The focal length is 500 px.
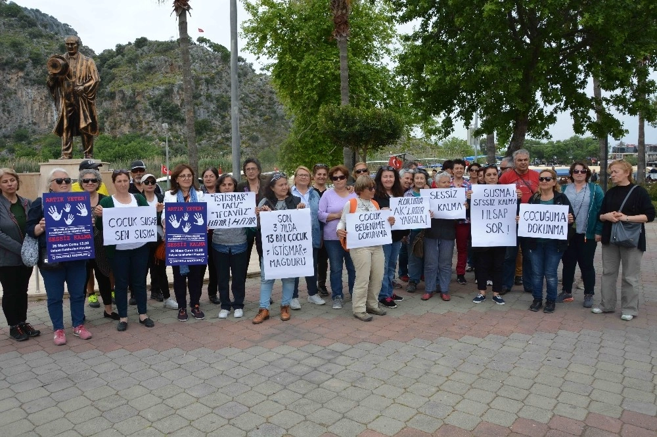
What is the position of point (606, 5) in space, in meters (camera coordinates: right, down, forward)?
(6.28, -4.82, 11.40)

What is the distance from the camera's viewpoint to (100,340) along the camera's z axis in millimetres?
5840

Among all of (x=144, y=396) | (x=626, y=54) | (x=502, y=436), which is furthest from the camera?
(x=626, y=54)

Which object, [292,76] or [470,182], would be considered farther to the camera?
[292,76]

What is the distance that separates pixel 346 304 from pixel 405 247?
6.51ft

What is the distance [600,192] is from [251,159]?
478 centimetres

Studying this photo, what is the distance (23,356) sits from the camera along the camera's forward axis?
538 cm

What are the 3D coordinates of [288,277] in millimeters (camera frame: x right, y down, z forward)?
(-513, 759, 6508)

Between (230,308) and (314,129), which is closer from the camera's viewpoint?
(230,308)

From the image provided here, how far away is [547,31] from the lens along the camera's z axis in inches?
487

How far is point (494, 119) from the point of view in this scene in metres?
13.5

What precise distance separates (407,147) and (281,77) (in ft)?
36.6

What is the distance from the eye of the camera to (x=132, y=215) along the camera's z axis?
609 centimetres

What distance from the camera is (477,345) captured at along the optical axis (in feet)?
18.1

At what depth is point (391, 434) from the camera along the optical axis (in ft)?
12.2

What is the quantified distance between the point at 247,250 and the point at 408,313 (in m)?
2.34

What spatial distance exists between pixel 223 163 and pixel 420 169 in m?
42.0

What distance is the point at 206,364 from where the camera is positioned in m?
5.09

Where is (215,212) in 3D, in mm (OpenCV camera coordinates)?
(-1441, -71, 6406)

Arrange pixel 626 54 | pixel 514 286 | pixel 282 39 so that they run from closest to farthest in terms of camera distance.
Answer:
1. pixel 514 286
2. pixel 626 54
3. pixel 282 39

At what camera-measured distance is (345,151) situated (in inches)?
791

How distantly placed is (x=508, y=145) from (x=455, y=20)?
4.40 metres

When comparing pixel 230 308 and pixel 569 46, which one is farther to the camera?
pixel 569 46
